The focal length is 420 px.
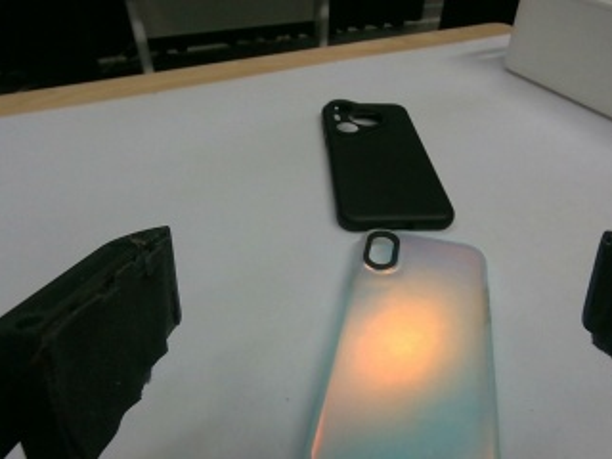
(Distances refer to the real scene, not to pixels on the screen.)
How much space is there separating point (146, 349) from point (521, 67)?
1.654ft

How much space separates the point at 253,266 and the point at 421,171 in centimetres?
14.2

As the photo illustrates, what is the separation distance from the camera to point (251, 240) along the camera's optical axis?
25.9 centimetres

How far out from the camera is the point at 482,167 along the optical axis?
32.2 cm

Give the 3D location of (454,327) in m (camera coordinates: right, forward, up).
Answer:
(0.076, 0.206, -0.050)

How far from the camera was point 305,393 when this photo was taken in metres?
0.186

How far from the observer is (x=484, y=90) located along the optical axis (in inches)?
16.89

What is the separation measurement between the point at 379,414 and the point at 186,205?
179 mm

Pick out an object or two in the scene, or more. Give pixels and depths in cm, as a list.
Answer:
- iridescent phone case (415, 352): 19.7 cm
- black phone case (385, 167): 30.0 cm

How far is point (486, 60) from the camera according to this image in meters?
0.499

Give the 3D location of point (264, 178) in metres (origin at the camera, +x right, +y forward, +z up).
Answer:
(-0.029, 0.306, 0.037)

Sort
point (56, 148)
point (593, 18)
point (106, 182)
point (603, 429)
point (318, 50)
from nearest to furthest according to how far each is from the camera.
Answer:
point (603, 429) < point (106, 182) < point (56, 148) < point (593, 18) < point (318, 50)

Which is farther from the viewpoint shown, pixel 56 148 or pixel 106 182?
pixel 56 148

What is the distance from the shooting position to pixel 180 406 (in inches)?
7.16

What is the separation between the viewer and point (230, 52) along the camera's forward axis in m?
2.100

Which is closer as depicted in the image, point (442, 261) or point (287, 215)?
point (442, 261)

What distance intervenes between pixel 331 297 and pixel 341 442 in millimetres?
76

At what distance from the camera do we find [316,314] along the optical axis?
0.217 m
